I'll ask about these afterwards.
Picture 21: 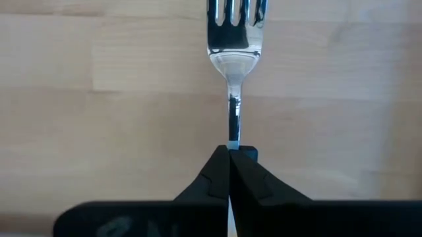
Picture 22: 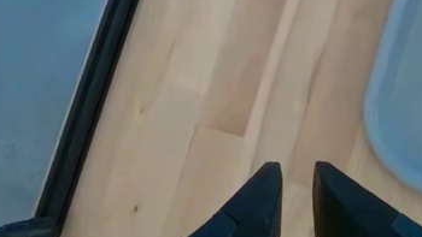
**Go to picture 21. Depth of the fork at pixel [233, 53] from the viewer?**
10.1 cm

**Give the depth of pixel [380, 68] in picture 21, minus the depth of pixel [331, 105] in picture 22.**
-20.0 cm

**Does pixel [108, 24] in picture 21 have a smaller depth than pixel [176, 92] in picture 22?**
Yes

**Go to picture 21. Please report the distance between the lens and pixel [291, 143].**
14.1 cm

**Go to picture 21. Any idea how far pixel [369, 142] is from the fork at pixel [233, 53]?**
11.0 cm

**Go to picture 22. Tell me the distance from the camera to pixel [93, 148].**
39.7 cm

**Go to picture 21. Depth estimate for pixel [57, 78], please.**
14.5 cm

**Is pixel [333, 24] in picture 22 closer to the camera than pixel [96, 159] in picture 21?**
No

